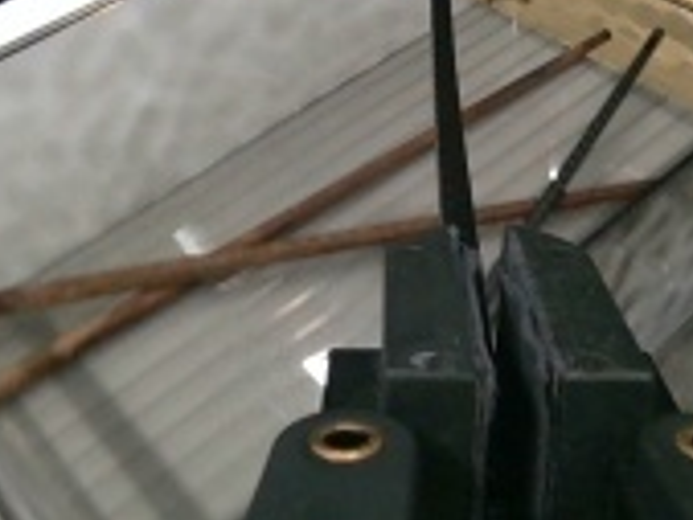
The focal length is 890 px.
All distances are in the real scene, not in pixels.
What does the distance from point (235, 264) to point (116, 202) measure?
5.1cm

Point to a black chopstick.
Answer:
[444, 75]

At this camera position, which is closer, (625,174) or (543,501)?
(543,501)

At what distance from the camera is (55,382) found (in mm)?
259

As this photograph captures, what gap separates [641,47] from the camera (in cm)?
31.1

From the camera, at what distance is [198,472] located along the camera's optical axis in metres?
0.236

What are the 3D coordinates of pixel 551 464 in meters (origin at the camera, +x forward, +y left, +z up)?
(0.074, -0.017, -0.017)

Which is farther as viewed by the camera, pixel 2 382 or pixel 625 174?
pixel 625 174

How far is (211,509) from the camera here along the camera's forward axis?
0.229 meters

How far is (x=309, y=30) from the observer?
307 millimetres

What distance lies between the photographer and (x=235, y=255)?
0.887ft

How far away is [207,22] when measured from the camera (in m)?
0.278

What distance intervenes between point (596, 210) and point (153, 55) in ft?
0.475

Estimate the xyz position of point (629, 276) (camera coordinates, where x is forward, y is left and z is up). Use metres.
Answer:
(0.194, -0.063, -0.004)

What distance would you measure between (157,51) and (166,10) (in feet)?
0.042

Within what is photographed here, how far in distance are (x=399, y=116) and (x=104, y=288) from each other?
12.1cm

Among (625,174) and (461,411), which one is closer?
(461,411)

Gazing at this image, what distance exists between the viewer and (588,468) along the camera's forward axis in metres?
0.073
